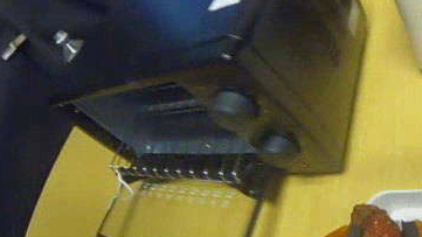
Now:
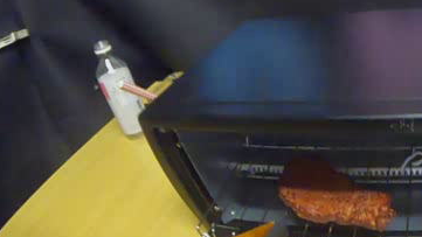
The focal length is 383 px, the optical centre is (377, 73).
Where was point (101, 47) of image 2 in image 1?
[59, 37]
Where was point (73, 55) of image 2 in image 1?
hidden
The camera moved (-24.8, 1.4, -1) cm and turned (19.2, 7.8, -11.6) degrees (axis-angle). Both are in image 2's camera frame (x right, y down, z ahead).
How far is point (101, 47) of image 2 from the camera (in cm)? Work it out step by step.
In image 1: (59, 37)
Lens distortion: too large to triangulate
Depth ≈ 52.6 cm
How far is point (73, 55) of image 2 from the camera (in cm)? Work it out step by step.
In image 1: hidden, so can't triangulate
Depth ≈ 77.0 cm
